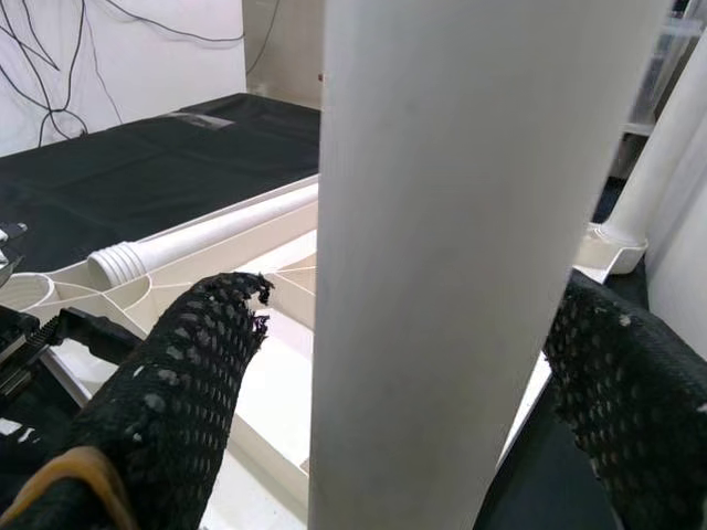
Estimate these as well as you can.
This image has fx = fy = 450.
Seen from the camera, which is farther off, the point at [584, 25] or the point at [570, 307]?
the point at [570, 307]

Need depth of the point at [429, 460] from the camera. Use m.
~0.066 metres

Which sits in front relative to the camera, the point at [253, 247] or the point at [331, 381]?
the point at [331, 381]

Distance of the point at [571, 317] from the lens? Use m.
~0.082 metres

What is the distance between the camera and the point at [566, 356]? Use m.
~0.082 metres

